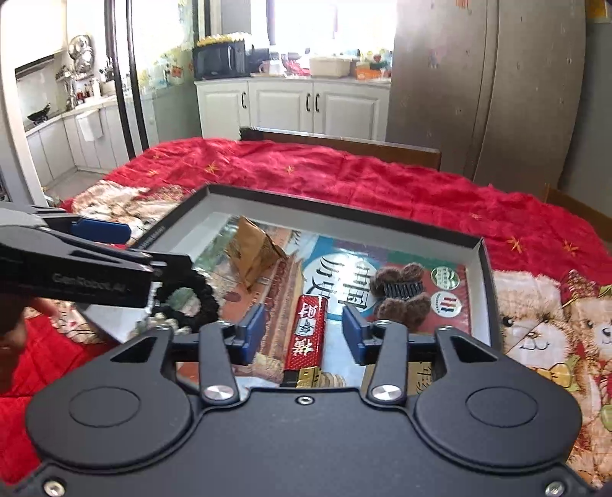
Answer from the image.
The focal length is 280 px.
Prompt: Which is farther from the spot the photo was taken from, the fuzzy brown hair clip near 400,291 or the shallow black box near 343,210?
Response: the shallow black box

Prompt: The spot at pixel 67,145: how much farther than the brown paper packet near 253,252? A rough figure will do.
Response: 2.20 m

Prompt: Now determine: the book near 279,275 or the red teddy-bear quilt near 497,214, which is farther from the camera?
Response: the red teddy-bear quilt

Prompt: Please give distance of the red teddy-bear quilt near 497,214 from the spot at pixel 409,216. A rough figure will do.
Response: 0.15 m

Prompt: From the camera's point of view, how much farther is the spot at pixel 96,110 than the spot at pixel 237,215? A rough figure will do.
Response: 1.61 m

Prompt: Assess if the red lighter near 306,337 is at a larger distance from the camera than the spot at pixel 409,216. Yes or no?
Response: no

